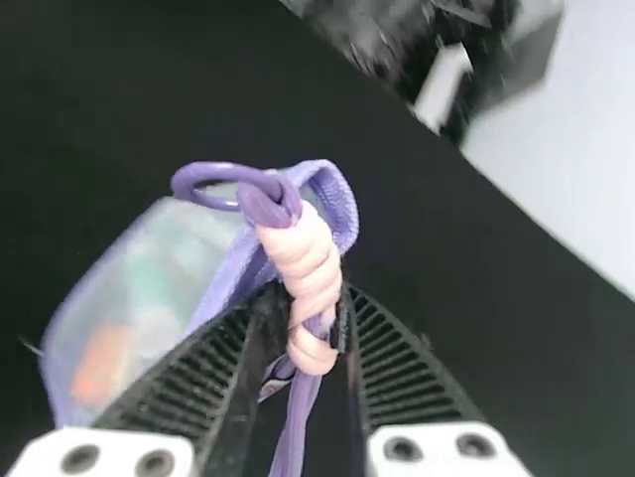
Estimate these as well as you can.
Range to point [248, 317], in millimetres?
118
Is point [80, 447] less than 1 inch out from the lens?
No.
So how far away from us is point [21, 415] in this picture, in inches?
10.0
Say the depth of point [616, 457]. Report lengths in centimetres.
38.4
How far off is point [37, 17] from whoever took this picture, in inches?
11.1
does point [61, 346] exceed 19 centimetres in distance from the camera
Yes.
